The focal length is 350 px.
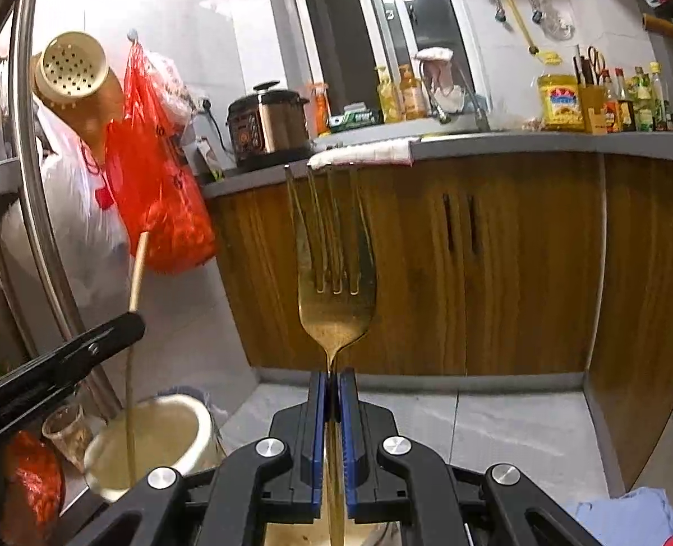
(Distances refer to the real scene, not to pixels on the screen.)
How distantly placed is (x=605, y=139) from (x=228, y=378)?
4.411 ft

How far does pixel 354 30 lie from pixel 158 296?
1.419 meters

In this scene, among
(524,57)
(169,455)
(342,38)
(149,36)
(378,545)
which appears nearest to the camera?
(378,545)

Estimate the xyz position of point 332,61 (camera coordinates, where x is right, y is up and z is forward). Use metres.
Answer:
(-0.012, 1.010, 1.420)

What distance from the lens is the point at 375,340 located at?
1.050 metres

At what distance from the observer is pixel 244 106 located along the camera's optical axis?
1.010m

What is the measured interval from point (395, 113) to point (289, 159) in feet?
1.775

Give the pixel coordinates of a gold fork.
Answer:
(333, 288)

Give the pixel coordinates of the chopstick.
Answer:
(138, 272)

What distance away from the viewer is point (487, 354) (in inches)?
36.88

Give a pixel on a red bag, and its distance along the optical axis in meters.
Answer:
[155,176], 0.749 meters

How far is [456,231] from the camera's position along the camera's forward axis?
2.783ft

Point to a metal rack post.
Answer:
(35,209)

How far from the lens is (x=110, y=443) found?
0.498ft

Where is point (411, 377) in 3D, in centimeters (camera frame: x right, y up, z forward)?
(24.4, -33.2, 105.5)

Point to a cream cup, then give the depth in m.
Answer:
(155,445), 0.174 m

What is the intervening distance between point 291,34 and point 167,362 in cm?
148.0

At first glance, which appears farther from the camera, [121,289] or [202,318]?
[202,318]

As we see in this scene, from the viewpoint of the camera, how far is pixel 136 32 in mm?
751

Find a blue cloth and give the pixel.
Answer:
(642,534)

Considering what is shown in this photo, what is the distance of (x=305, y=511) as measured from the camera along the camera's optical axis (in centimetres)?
6.4

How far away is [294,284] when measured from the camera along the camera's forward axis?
1.069 meters

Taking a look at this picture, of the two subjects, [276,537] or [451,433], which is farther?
[451,433]
